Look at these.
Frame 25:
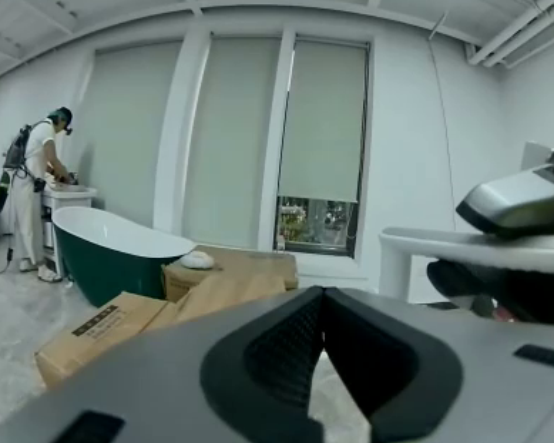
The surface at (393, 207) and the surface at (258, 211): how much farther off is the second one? approx. 0.30 metres
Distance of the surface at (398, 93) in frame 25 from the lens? approx. 1.46 metres
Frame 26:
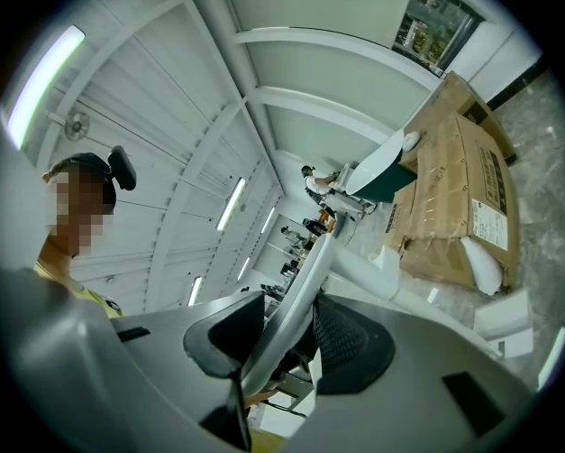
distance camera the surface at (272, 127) approx. 2.47 metres
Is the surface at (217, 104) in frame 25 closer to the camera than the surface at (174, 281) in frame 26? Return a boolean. true
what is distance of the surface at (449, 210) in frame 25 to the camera approx. 1.56 metres
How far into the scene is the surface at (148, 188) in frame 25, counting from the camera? approx. 2.02 metres
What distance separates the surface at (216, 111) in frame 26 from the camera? approx. 1.57 metres
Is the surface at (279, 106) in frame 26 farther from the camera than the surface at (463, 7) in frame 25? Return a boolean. true
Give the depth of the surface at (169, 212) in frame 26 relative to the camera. approx. 1.67 metres
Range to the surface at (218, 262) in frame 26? approx. 3.85 metres
